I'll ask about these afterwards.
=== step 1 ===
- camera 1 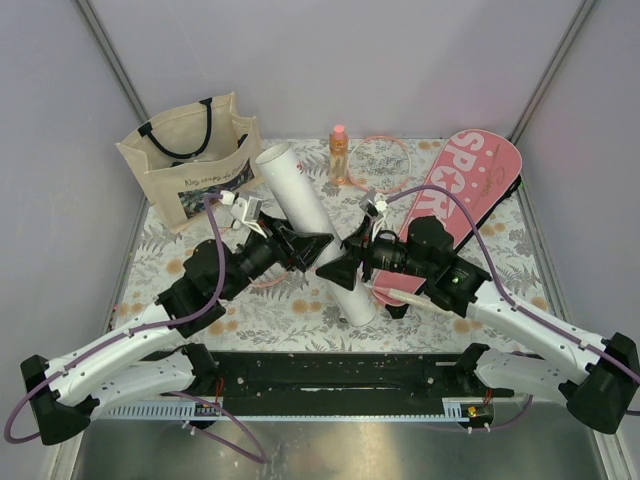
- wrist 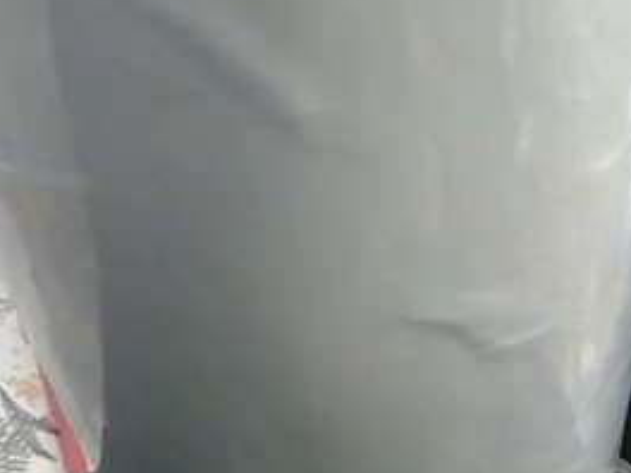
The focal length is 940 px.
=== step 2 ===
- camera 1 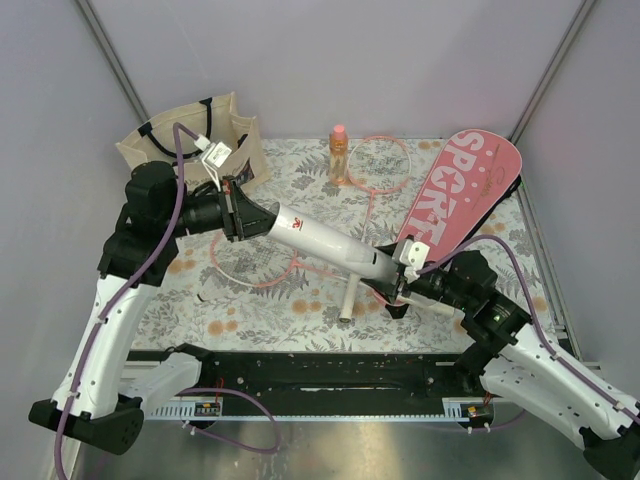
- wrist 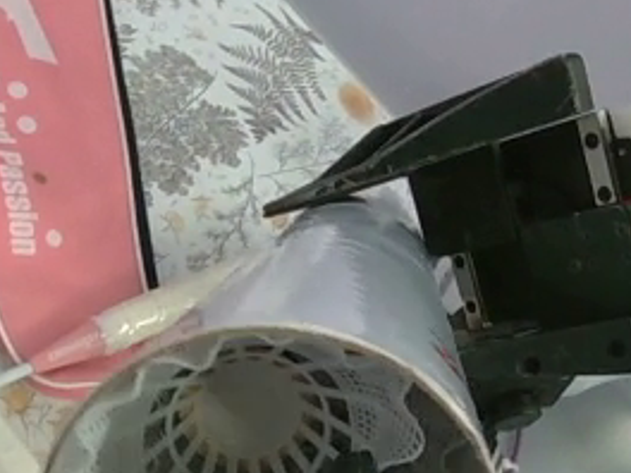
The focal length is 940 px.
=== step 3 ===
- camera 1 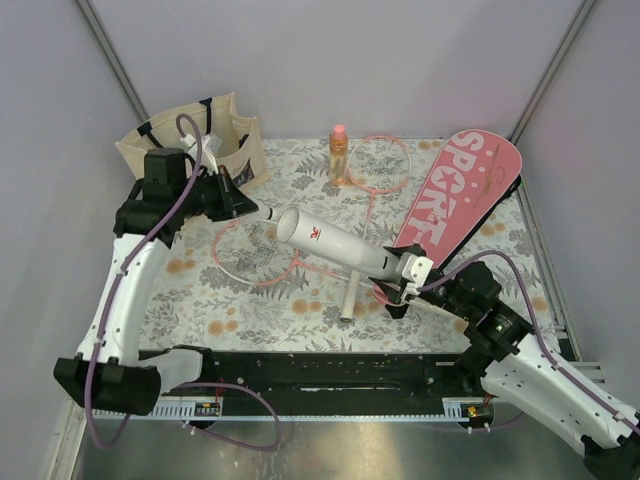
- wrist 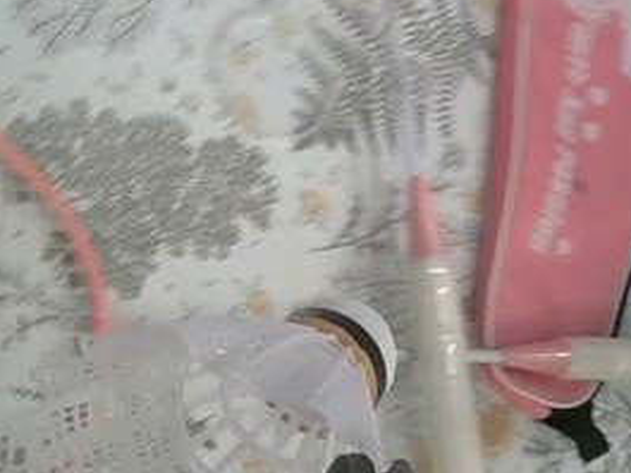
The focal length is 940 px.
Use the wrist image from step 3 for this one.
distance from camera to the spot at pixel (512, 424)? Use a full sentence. The depth at the spot at pixel (512, 424) is 535 mm.
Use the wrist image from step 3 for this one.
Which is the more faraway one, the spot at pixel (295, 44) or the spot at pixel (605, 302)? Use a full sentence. Comparing the spot at pixel (295, 44) with the spot at pixel (605, 302), the object at greater depth is the spot at pixel (605, 302).
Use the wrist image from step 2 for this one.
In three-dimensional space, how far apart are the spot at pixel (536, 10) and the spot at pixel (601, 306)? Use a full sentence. Going straight from the spot at pixel (536, 10) to the spot at pixel (601, 306) covers 530 mm.
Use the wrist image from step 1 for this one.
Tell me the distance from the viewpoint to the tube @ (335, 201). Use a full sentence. Looking through the camera, the tube @ (335, 201) is about 66 mm away.
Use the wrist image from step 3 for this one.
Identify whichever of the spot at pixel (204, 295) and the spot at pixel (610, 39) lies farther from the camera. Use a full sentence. Of the spot at pixel (204, 295) and the spot at pixel (610, 39), the camera is farther from the spot at pixel (610, 39).
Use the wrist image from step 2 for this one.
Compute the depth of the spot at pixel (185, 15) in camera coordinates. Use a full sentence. Along the camera's viewing axis, the spot at pixel (185, 15) is 765 mm out.
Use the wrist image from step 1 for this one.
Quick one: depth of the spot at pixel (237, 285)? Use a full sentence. The camera sees the spot at pixel (237, 285) at a depth of 71 mm.
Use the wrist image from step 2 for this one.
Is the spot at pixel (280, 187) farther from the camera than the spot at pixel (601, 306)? Yes
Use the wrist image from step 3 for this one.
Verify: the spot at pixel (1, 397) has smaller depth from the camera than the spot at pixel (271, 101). Yes
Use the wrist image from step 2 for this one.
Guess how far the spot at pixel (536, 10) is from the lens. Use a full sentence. The camera sees the spot at pixel (536, 10) at a depth of 820 mm.
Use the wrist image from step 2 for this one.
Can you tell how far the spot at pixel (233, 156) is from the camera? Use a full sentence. The depth at the spot at pixel (233, 156) is 723 mm.
